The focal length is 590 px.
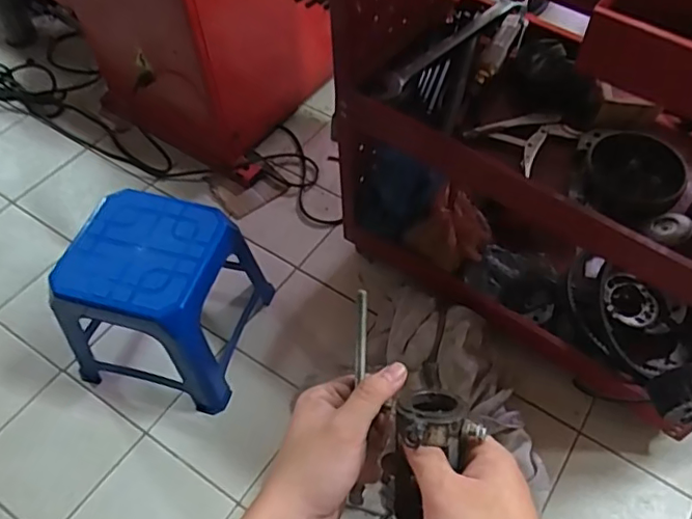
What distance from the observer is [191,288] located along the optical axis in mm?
879

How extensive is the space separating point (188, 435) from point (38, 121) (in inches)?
38.87

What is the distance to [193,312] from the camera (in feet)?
2.91

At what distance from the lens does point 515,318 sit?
39.58 inches

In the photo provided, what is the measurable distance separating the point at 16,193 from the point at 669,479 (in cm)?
142.7

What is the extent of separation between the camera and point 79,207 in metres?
1.36

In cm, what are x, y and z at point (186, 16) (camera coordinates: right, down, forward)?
(-28.2, -43.2, 106.8)

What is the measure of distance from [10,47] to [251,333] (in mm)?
1351

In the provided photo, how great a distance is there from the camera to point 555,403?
0.99 metres

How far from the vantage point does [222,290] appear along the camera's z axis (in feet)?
3.73

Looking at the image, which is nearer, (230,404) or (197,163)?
(230,404)

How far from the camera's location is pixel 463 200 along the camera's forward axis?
43.66 inches

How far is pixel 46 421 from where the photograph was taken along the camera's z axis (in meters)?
1.03

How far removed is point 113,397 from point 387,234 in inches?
21.96

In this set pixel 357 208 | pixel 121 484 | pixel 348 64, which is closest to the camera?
pixel 348 64

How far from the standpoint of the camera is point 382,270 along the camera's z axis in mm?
1185

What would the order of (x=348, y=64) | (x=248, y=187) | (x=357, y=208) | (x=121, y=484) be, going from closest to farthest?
(x=348, y=64) → (x=121, y=484) → (x=357, y=208) → (x=248, y=187)

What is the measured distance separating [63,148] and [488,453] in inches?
54.49

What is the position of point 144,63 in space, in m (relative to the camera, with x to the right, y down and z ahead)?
(-0.428, -0.417, 1.290)

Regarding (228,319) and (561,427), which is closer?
(561,427)

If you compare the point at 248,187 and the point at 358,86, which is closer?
the point at 358,86

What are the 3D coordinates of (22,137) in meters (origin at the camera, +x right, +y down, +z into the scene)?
(-0.789, -0.298, 1.499)

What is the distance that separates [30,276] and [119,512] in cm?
53.9
